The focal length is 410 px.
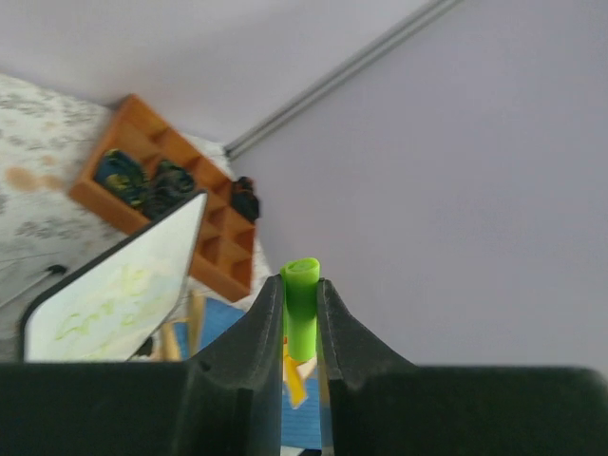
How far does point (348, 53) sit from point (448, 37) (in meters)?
0.212

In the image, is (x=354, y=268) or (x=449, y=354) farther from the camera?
(x=354, y=268)

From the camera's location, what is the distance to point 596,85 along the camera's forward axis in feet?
2.374

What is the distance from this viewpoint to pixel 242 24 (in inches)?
27.69

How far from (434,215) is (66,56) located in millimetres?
713

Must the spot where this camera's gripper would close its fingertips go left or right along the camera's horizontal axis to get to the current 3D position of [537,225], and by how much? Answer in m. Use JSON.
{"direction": "right", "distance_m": 0.443}

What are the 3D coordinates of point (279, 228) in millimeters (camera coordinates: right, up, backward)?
(-59, -1, -1017)

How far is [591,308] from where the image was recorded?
72.1cm

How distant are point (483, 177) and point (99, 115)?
0.730m

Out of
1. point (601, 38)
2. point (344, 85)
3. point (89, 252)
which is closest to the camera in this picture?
point (89, 252)

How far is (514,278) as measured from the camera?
2.559ft

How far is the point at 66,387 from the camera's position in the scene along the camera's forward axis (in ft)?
0.106

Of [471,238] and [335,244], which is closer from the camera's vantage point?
[471,238]

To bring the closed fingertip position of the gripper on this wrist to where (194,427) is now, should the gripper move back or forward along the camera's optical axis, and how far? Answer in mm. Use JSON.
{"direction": "back", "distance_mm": 119}

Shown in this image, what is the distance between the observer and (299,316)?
135mm

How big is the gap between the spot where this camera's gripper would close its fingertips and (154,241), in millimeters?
333

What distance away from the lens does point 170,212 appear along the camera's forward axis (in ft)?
1.506

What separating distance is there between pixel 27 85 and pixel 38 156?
0.131 metres

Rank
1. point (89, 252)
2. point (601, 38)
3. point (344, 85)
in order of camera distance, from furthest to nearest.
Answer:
point (344, 85) → point (601, 38) → point (89, 252)

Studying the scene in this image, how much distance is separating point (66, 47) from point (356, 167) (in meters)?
0.588

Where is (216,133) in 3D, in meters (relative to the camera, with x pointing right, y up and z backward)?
(-0.213, 0.230, -0.998)

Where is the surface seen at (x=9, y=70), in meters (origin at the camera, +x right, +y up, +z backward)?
(-0.434, 0.232, -0.603)

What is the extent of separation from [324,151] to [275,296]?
0.875m

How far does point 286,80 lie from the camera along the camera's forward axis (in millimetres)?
905

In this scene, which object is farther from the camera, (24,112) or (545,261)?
(545,261)

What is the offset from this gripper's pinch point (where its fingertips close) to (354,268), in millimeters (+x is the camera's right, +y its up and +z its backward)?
(116, -71, -778)

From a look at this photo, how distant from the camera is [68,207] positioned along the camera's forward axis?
0.585 metres
